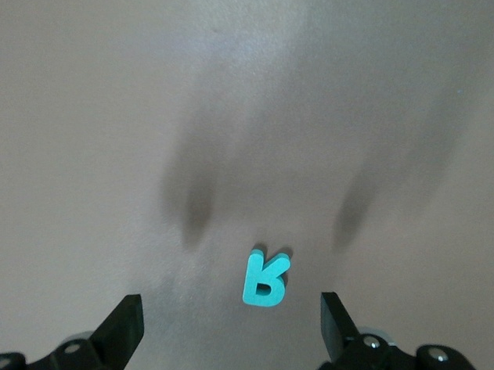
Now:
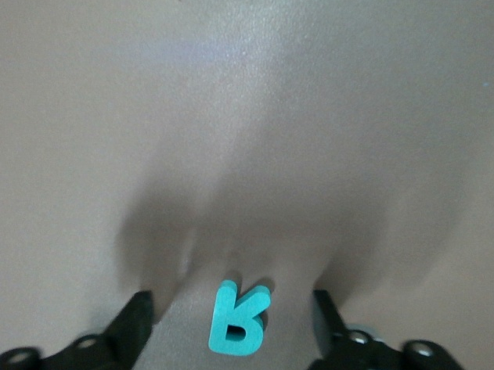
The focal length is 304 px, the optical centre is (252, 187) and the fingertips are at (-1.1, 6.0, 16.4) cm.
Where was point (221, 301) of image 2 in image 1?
[252, 265]
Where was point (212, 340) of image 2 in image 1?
[245, 295]
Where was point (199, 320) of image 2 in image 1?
[234, 280]
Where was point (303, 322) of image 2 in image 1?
[316, 281]
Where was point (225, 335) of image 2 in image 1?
[255, 291]
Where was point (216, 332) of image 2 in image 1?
[248, 288]
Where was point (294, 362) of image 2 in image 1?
[308, 314]
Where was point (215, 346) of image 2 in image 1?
[248, 300]
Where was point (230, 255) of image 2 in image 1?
[257, 230]
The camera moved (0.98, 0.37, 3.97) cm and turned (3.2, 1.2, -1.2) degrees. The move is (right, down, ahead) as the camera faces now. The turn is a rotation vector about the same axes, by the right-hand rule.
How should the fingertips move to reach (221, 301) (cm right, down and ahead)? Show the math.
In image 1: (252, 265)
Lens distortion: small
Without the rotation = (252, 265) rotated by (-3.2, -1.2, 1.2) degrees = (244, 283)
Shift in x = 244 - 221 = 23 px
Pixels from centre = 244 - 252 = -8 px
Depth = (focal length · move right - pixels from centre · move ahead) / shift = (304 · 0.98 - (-8) · 3.97) / 23 = (297.92 - (-31.76)) / 23 = 329.68 / 23 = 14.3 cm
Right of the camera = (x - centre x) · depth / focal length = (221 - 252) · 14.3 / 304 = -1.5 cm
Down from the camera = (y - centre y) · depth / focal length = (301 - 187) · 14.3 / 304 = 5.4 cm
Offset = (right, down, depth) - fingertips = (-1.5, 5.4, 14.3) - (-1.1, 6.0, 16.4) = (-0.4, -0.6, -2.1) cm
Would closing now pinch that exact spot? yes
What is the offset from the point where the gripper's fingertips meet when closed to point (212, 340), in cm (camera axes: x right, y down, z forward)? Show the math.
In image 1: (245, 295)
Lens distortion: small
Without the rotation = (245, 295) rotated by (-3.2, -1.2, 1.2) degrees = (236, 314)
Shift in y = 314 - 340 = -26 px
Pixels from centre = 314 - 187 = 127 px
Depth = (focal length · move down - pixels from centre · move ahead) / shift = (304 · 0.37 - 127 · 3.97) / (-26) = (112.48 - 504.19) / (-26) = -391.71 / (-26) = 15.1 cm
Right of the camera = (x - centre x) · depth / focal length = (212 - 252) · 15.1 / 304 = -2.0 cm
Down from the camera = (y - centre y) · depth / focal length = (340 - 187) · 15.1 / 304 = 7.6 cm
Offset = (right, down, depth) - fingertips = (-2.0, 7.6, 15.1) - (-1.1, 6.0, 16.4) = (-0.9, 1.6, -1.3) cm
Would closing now pinch that exact spot? maybe
